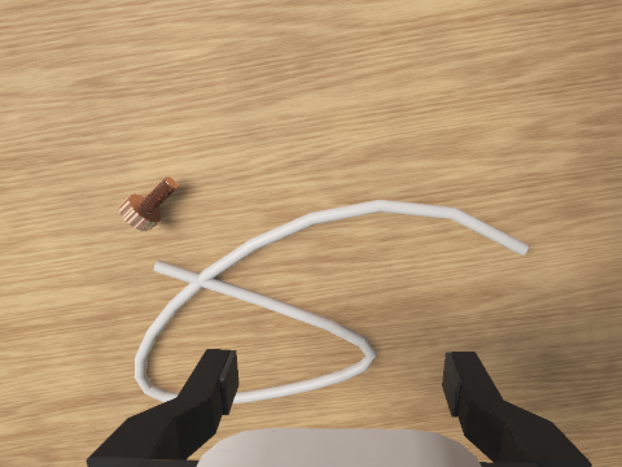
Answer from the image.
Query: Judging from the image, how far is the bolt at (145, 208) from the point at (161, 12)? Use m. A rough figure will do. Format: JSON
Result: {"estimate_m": 0.09}
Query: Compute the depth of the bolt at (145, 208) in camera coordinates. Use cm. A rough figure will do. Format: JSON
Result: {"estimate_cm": 23}
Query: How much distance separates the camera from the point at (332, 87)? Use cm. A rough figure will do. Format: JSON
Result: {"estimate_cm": 21}
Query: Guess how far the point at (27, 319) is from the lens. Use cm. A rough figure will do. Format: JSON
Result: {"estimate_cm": 27}
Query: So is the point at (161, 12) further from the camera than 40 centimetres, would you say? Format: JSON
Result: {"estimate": false}
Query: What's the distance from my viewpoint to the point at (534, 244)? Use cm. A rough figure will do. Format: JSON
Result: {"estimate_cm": 23}
